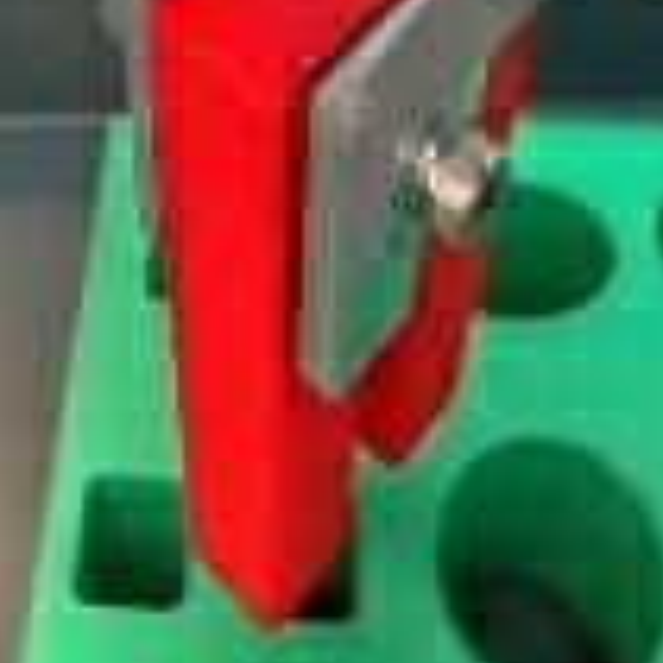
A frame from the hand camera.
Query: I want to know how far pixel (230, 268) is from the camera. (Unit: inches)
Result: Pixel (230, 268) has a depth from the camera of 5.4 inches.
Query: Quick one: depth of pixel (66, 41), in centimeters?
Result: Relative to the camera, pixel (66, 41) sits at a depth of 35.2 centimeters.
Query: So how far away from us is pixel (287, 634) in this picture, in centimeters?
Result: The distance from the camera to pixel (287, 634) is 21.7 centimeters.
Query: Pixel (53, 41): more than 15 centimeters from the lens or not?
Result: yes
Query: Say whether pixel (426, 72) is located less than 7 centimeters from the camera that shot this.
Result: no
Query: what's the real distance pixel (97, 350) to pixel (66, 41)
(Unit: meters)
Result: Pixel (66, 41) lies at a distance from pixel (97, 350) of about 0.132 meters.
